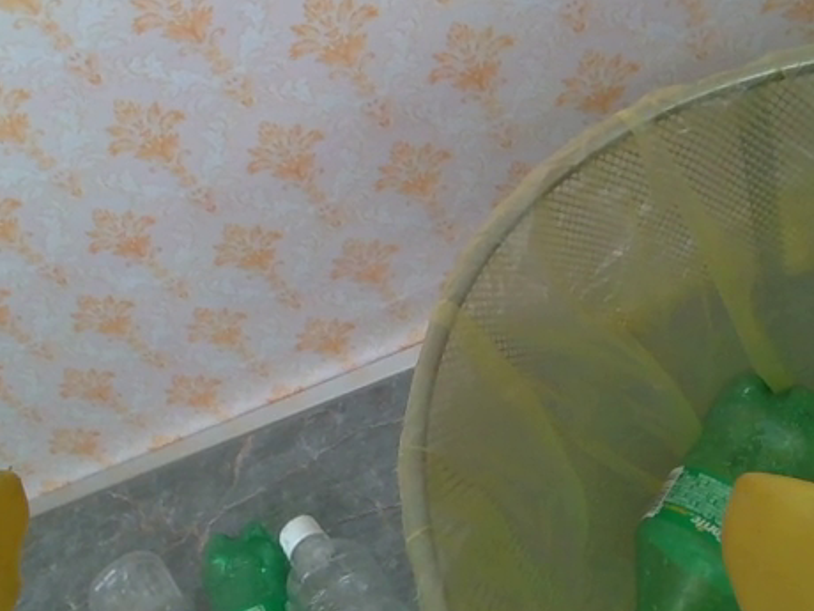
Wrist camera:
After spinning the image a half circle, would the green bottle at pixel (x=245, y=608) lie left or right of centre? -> Right.
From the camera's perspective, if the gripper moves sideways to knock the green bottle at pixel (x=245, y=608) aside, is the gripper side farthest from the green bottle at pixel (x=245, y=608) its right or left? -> Right.
